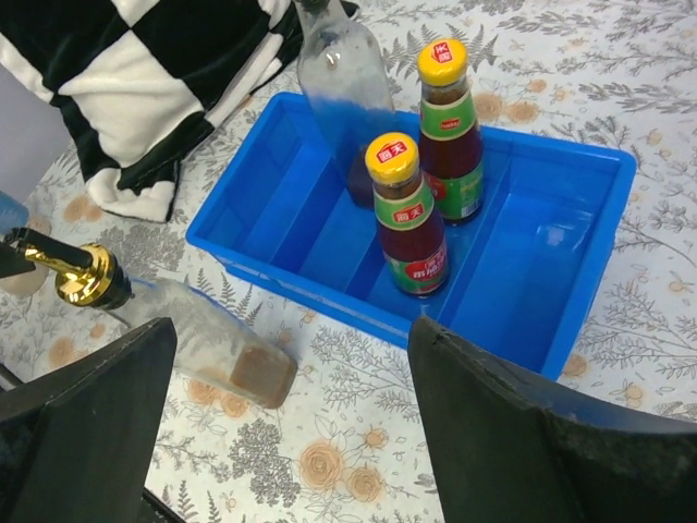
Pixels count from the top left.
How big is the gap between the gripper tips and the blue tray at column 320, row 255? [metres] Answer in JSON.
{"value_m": 0.356}

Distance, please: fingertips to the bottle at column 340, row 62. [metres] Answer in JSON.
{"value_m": 0.251}

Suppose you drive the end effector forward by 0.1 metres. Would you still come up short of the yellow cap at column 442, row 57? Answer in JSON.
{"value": true}

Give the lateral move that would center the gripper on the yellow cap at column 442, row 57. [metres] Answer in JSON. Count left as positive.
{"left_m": -0.101}

